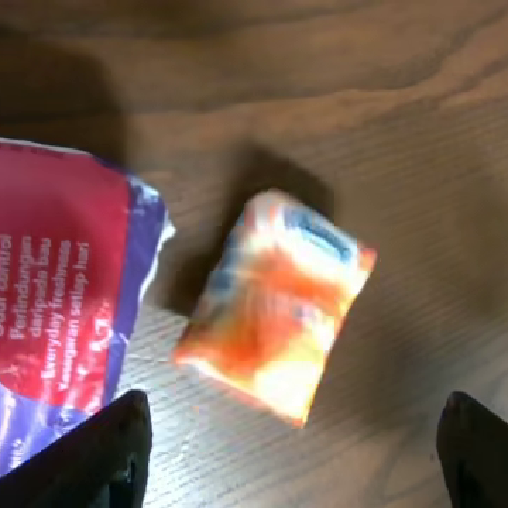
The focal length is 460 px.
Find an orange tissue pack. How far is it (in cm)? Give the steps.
Pixel: (291, 274)
Edges: (237, 390), (320, 215)
Apparent size = √((320 − 237)² + (390 − 215)²) = 194 px
True size ≈ 7.1 cm
Depth = focal length × true size ÷ apparent size = 460 × 7.1 ÷ 194 = 16.8 cm
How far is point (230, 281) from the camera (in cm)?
16.5
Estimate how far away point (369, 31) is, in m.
0.197
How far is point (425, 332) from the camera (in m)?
0.260
